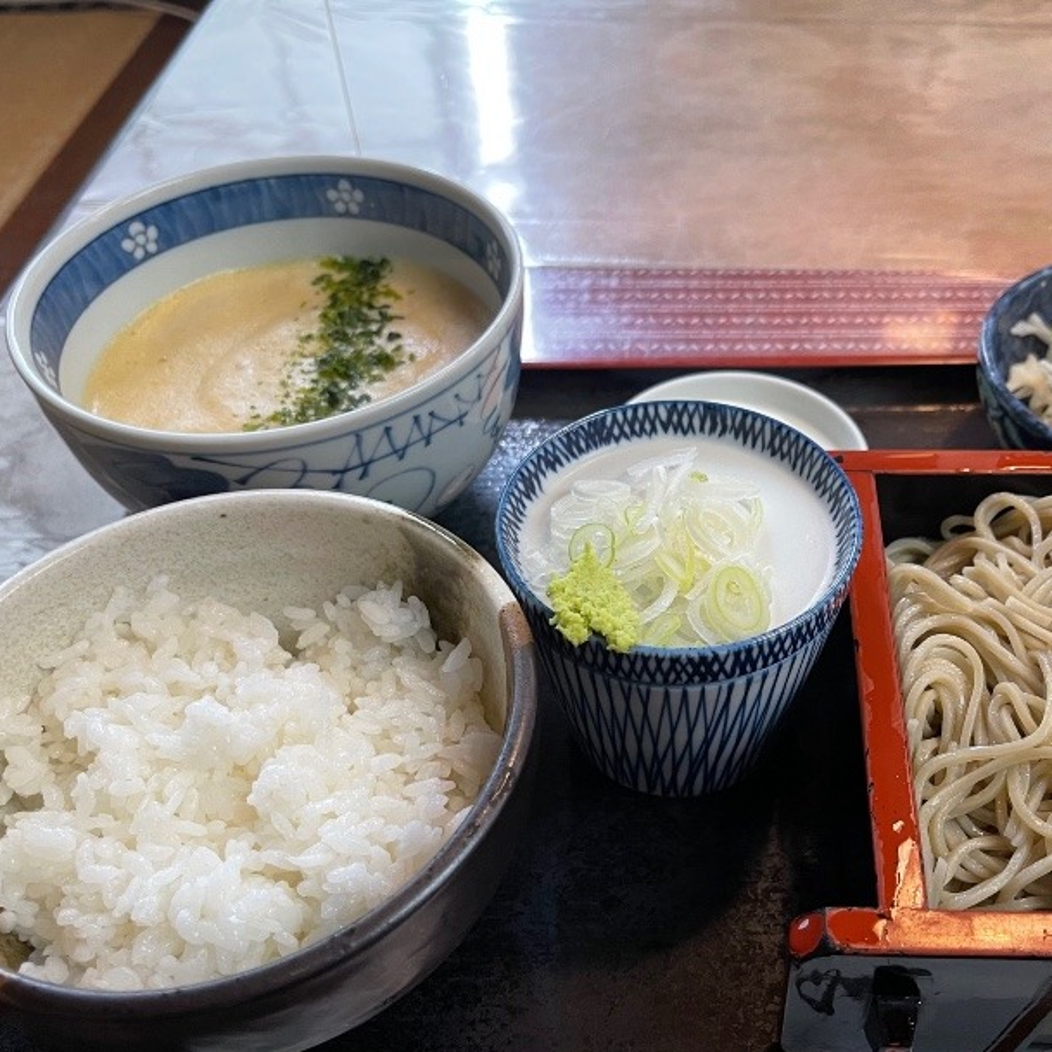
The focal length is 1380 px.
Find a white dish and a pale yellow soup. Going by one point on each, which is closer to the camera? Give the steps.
White dish: pixel (766, 403), depth ~ 39.7 cm
Pale yellow soup: pixel (259, 342), depth ~ 34.6 cm
Depths: 34.6 < 39.7
Answer: pale yellow soup
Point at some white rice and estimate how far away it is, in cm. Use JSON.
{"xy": [227, 781], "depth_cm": 27.1}
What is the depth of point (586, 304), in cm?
44.5
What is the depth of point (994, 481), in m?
0.34
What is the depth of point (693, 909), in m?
0.29
